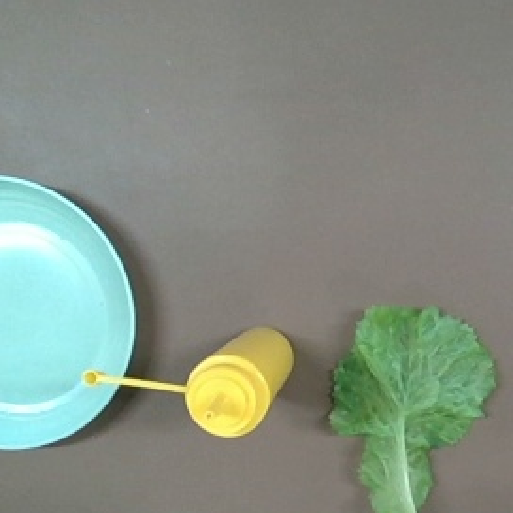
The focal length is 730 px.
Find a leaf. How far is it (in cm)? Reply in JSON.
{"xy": [413, 380], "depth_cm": 53.0}
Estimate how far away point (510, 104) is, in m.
0.52
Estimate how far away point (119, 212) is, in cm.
53.4
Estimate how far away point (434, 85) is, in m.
0.51
